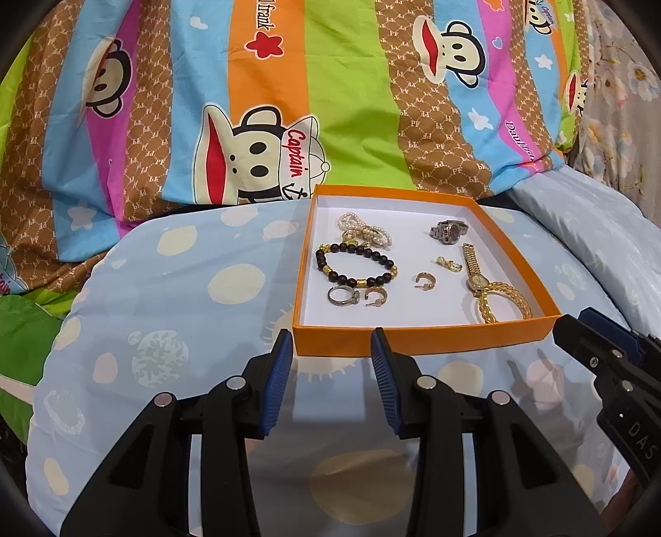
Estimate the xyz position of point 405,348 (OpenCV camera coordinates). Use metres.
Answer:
(0.047, 0.050, 0.150)

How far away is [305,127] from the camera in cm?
35.3

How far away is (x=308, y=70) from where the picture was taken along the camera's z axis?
1.085 ft

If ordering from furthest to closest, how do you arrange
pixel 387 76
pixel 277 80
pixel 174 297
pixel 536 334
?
pixel 387 76 → pixel 277 80 → pixel 174 297 → pixel 536 334

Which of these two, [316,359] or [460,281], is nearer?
[316,359]

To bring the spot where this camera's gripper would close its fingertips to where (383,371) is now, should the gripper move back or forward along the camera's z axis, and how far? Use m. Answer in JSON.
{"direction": "back", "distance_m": 0.036}

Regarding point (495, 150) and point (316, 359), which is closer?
point (316, 359)

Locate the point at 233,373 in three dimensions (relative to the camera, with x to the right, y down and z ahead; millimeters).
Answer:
(-62, 67, 145)

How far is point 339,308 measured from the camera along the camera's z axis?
188mm

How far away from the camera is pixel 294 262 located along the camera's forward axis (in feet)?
0.745

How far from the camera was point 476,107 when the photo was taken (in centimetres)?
39.6

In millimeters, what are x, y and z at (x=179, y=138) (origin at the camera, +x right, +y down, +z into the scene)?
(-246, -212, 324)

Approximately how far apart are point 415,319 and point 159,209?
0.400 metres

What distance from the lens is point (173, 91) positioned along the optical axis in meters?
0.294

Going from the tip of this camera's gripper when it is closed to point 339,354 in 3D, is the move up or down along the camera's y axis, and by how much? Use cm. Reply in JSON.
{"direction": "down", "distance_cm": 1.9}

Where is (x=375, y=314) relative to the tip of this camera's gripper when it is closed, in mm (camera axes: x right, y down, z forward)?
(34, -1, 55)

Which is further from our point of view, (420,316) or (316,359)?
(420,316)

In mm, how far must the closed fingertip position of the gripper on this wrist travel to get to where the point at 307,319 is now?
52

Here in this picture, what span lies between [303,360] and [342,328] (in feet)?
0.129

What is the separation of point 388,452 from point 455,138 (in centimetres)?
48.4

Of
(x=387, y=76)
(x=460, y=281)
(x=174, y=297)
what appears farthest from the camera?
(x=387, y=76)

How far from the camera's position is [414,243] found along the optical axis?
0.837 ft

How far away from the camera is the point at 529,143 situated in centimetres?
41.6

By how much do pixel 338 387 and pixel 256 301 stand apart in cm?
9.2

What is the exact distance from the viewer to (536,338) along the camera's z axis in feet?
0.502

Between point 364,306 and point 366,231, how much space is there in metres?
0.089

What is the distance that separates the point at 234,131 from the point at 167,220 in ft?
0.518
